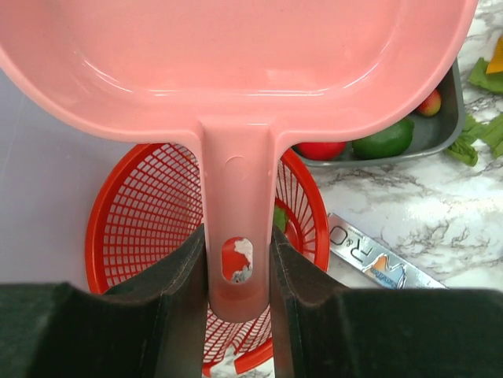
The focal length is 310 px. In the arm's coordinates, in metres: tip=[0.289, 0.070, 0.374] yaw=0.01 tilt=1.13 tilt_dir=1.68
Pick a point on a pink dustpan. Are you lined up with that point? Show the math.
Pink dustpan: pixel (241, 80)
Going straight down, the gripper lands at: (240, 231)
Offset right in the image ≈ 0.011 m
Offset up in the image ≈ 0.055 m
Image right, in the arm's axes = (cos(yaw), sin(yaw)) = (cos(0.01), sin(0.01)) = (1.000, 0.010)
Image up, in the arm's axes = (-sin(yaw), cos(yaw)) = (-0.010, 1.000)
Move = offset right * image right + offset up * image up = 0.011 * (1.000, 0.010) + 0.055 * (-0.010, 1.000) = (0.010, 0.055) m
Goal = tip + move = (0.289, 0.070) + (0.010, 0.055) = (0.299, 0.125) m
Length of the move = sqrt(0.010^2 + 0.055^2) = 0.056 m
Lined up (within 0.02 m)? 0.056 >= 0.02, so no
